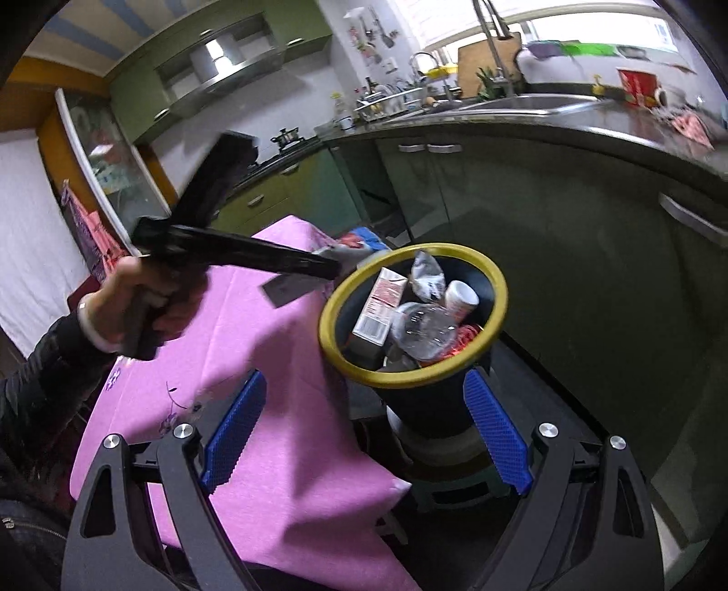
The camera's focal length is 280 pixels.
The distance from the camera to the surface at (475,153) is 53.8 cm.
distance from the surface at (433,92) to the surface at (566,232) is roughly 124.7 cm
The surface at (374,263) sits 41.7 cm from the camera.
